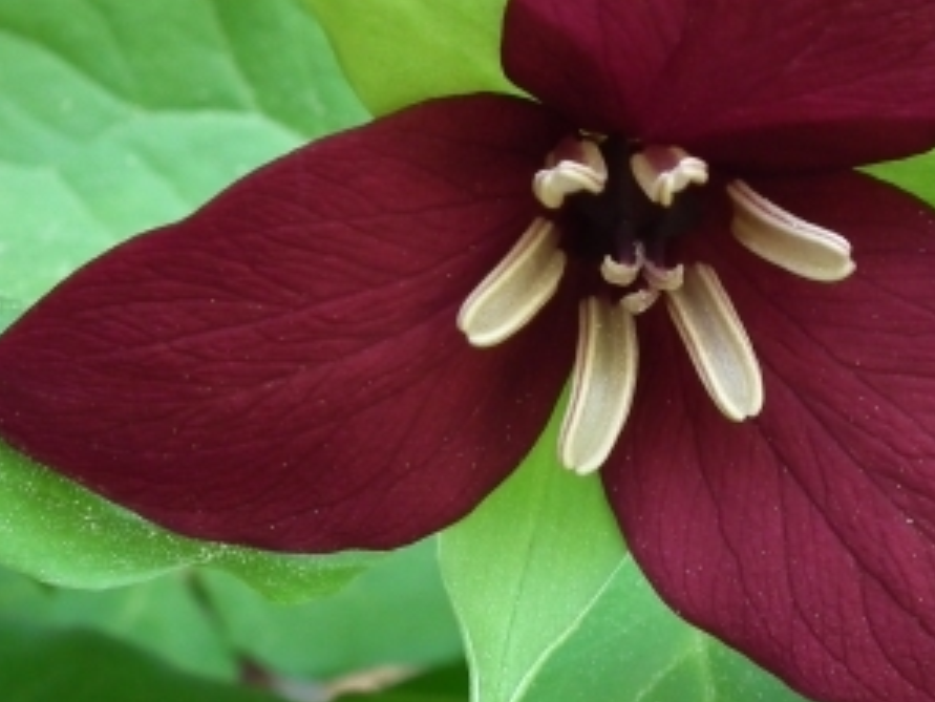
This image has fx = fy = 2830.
- 0.034 metres wide hole, the maroon petal at (297, 341) pass or not
- Yes.
- Give your best guess for how wide the stamen at (599, 385) is. Use m.
- 0.004 metres.
- The maroon petal at (297, 341) is how far from the camera (m)?
- 0.173 metres.
- Determine the physical width of the flower center at (634, 275). Use m.
- 0.025 metres.
